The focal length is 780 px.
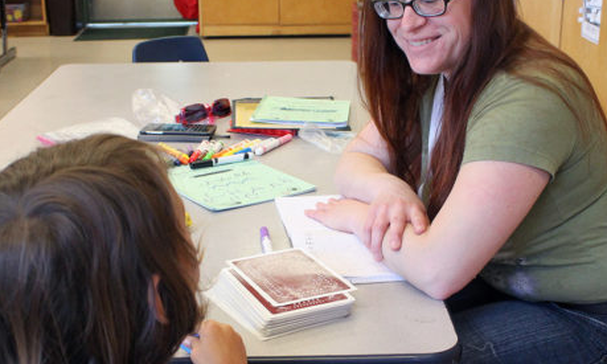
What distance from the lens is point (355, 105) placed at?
2275 millimetres

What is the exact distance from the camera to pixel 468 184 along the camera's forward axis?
1132mm

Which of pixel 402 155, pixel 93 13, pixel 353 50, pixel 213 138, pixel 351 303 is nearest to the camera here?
pixel 351 303

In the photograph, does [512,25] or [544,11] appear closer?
[512,25]

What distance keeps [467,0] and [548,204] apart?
0.36 m

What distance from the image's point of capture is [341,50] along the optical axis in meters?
6.55

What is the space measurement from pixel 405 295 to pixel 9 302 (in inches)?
23.5

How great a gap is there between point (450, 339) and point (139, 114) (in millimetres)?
1345

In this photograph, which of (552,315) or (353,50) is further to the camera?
(353,50)

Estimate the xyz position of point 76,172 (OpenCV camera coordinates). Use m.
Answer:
(-0.23, -0.01, 0.80)

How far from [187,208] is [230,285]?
0.37 m

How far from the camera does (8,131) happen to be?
2018 millimetres

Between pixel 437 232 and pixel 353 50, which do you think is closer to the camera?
pixel 437 232

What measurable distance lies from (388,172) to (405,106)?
0.14 m

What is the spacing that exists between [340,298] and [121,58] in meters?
5.50

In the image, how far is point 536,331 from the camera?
1.22 meters

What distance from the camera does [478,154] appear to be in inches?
44.8

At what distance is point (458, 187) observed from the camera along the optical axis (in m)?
1.15

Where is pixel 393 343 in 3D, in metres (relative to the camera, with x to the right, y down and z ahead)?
(0.12, 0.22, 1.05)

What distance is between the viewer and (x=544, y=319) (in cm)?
124

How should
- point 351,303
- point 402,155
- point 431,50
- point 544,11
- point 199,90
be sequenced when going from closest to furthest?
1. point 351,303
2. point 431,50
3. point 402,155
4. point 199,90
5. point 544,11

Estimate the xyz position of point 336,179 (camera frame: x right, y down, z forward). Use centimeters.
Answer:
(7, -1, 154)

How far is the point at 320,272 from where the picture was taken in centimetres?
120
